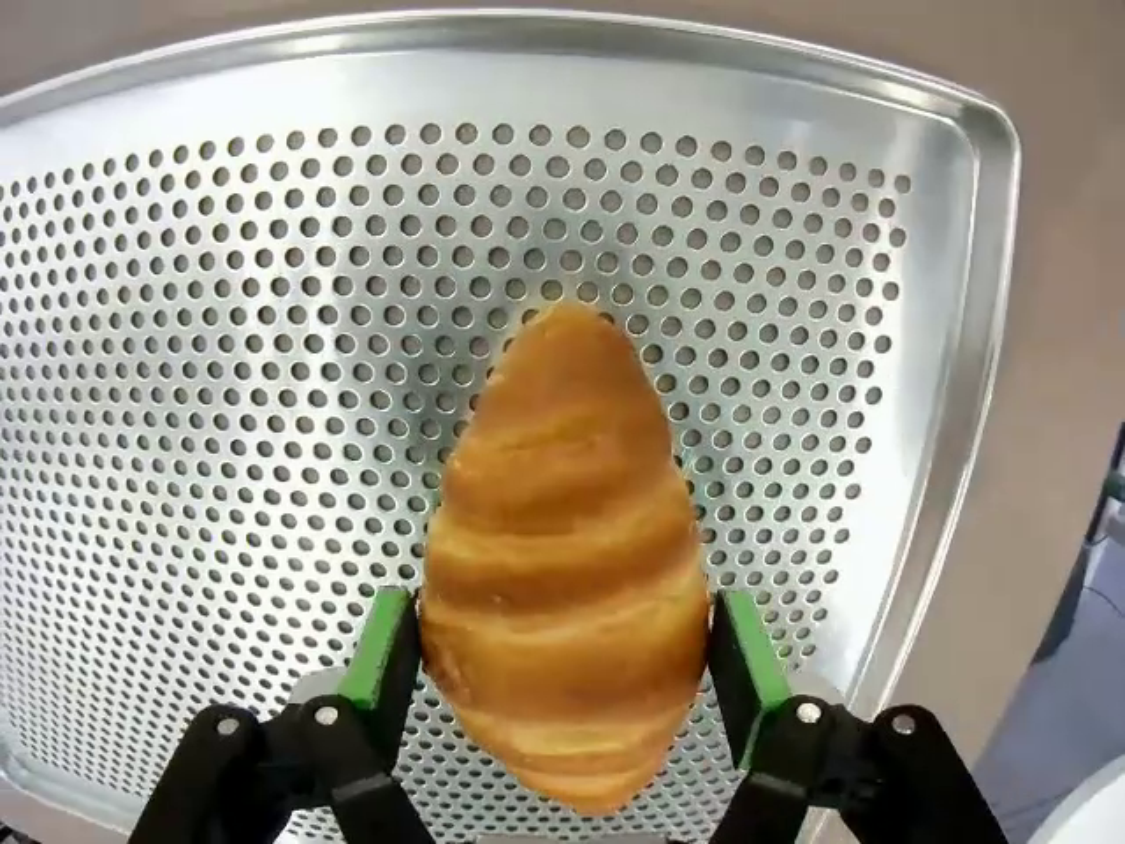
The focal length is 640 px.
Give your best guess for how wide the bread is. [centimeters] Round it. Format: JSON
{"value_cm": 6}

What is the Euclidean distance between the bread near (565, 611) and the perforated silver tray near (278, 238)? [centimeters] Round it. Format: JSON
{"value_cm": 11}

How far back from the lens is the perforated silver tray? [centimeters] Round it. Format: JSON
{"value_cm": 14}

